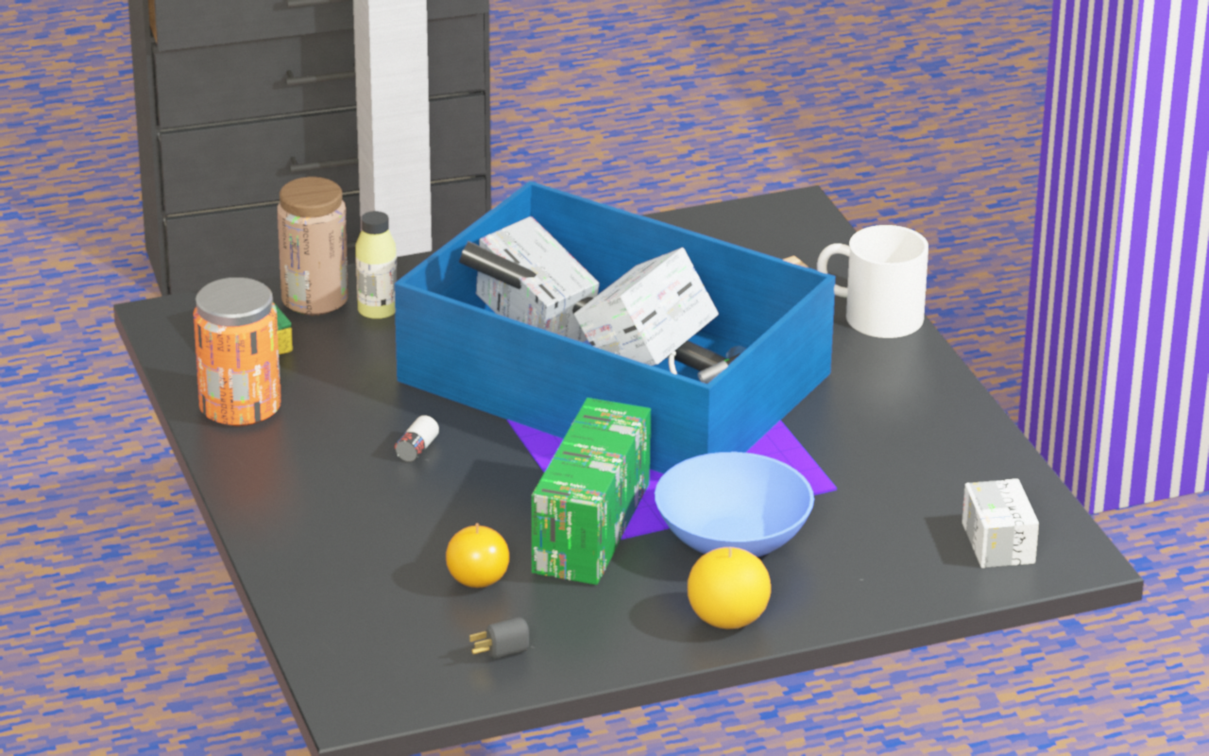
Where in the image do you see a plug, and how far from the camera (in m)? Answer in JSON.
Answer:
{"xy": [502, 638], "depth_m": 3.345}

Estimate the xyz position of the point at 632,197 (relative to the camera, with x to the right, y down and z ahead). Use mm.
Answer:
(45, -288, 5703)

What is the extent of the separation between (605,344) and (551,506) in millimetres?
259

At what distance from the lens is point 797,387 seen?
372.7 cm

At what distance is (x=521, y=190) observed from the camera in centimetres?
387.6

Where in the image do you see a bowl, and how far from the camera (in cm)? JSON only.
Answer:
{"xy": [734, 502], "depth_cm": 356.6}

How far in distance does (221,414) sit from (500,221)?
0.39 meters

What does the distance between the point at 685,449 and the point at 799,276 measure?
0.26 meters

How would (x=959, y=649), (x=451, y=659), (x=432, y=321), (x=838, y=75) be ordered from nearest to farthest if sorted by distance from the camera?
(x=451, y=659) < (x=432, y=321) < (x=959, y=649) < (x=838, y=75)

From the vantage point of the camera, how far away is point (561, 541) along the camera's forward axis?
135.68 inches

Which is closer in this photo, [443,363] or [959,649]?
[443,363]

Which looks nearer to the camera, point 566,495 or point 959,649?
point 566,495

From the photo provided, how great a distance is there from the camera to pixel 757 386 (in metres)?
3.64

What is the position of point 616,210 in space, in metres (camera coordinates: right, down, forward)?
(0.013, -0.181, 3.841)

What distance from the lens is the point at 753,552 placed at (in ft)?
11.35

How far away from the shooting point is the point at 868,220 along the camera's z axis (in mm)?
5648

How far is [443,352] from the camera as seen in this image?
12.189 ft

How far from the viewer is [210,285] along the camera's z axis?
3.67 metres

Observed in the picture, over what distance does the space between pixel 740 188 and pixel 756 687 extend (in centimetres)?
132.0
